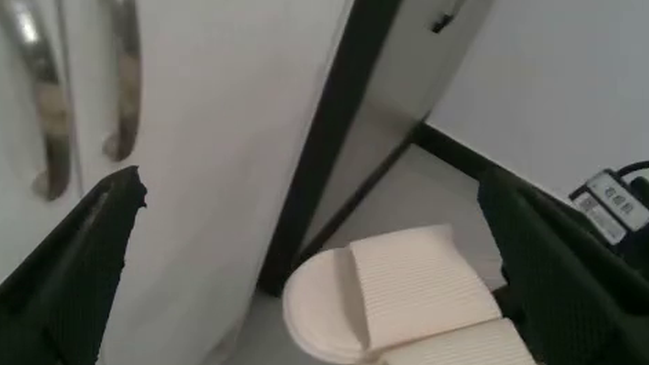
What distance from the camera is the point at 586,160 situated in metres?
1.474

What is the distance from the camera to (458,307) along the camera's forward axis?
0.978ft

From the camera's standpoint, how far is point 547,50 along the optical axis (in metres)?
1.285

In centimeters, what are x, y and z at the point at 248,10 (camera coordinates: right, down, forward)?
(-4.8, -10.8, 28.1)

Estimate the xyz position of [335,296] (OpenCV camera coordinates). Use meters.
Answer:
(0.007, 0.081, 0.319)

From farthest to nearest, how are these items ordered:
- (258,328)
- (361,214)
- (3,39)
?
(361,214) → (258,328) → (3,39)

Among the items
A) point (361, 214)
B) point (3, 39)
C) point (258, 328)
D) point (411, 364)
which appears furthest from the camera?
point (361, 214)

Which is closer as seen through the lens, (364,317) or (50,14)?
(50,14)

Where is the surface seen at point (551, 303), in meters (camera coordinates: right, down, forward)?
(0.048, 0.026, 0.100)

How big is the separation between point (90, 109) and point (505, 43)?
132.3 cm

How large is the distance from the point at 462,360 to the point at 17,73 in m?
0.266

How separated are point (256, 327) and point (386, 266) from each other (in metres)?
0.642

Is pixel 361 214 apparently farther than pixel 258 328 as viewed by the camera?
Yes

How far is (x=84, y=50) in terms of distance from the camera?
0.559 ft

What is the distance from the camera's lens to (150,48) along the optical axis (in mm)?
217

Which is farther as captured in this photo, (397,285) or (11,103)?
(397,285)

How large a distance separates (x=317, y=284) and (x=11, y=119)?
0.742 ft

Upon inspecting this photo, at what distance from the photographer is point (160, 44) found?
0.224 meters

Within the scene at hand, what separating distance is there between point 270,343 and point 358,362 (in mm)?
640

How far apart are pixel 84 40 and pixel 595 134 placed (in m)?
1.521

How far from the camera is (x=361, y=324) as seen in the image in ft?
0.990

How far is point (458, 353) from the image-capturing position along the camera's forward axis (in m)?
0.273

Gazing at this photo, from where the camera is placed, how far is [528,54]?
131.0cm
